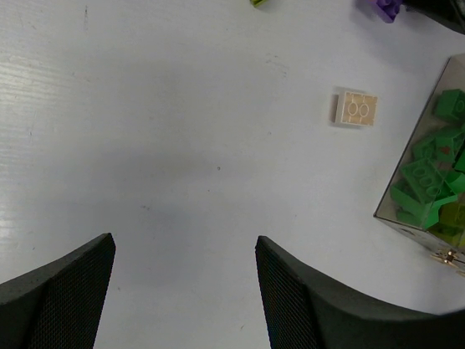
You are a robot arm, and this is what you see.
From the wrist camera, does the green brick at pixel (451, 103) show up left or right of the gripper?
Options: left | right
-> right
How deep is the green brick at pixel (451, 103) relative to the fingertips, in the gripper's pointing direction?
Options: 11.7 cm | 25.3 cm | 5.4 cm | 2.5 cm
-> 25.3 cm
